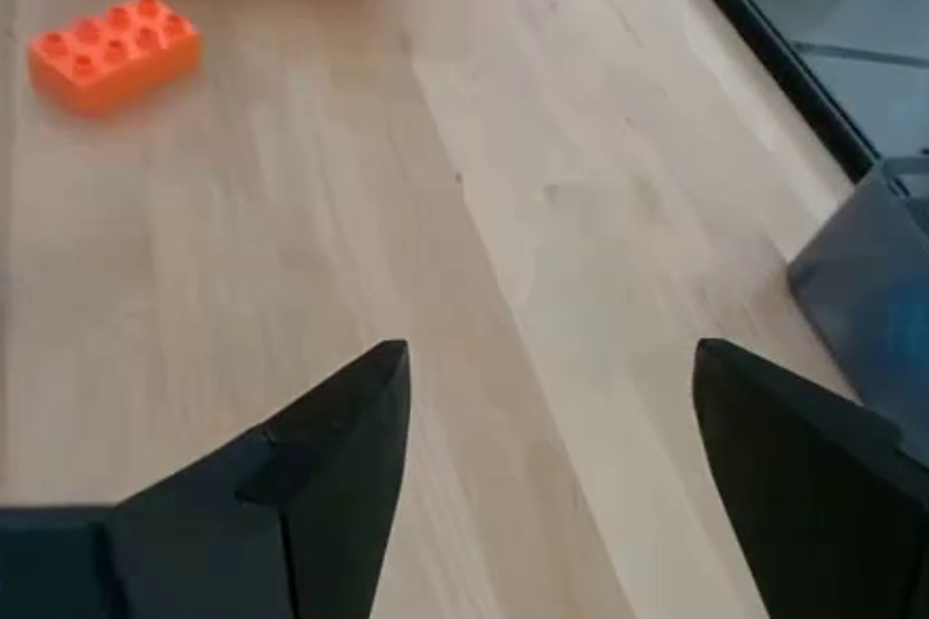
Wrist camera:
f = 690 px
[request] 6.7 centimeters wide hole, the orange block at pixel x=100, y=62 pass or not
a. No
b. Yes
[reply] b.
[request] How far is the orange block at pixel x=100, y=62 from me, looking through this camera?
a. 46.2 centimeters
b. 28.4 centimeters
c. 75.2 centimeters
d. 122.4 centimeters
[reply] b.
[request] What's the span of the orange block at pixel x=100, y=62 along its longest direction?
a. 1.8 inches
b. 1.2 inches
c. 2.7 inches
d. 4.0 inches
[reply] c.
